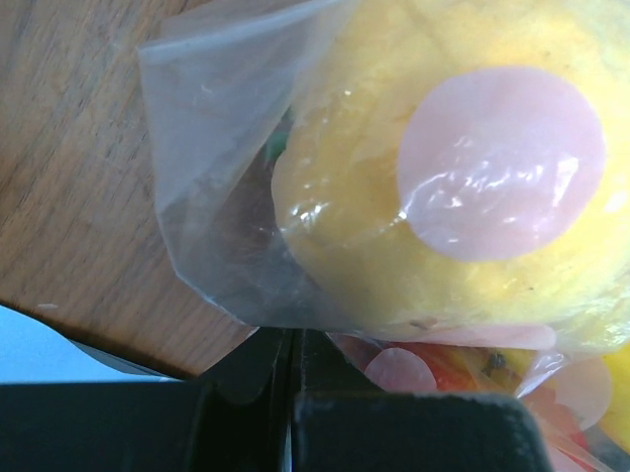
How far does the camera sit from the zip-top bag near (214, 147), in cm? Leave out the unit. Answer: 11.6
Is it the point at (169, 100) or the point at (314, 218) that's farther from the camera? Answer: point at (169, 100)
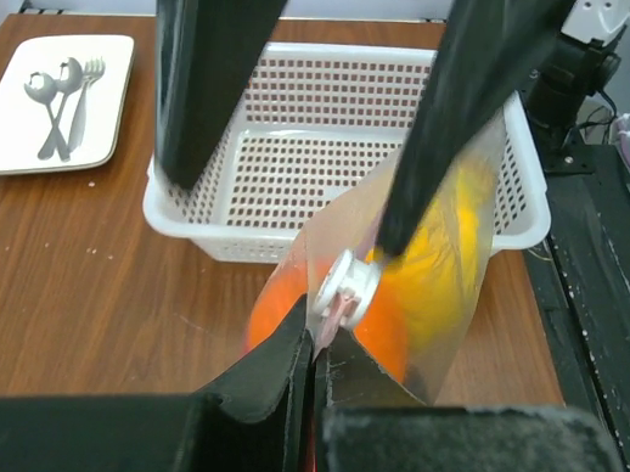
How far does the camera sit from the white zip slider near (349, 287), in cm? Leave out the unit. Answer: 10.3
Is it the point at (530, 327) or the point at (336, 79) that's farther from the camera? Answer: point at (336, 79)
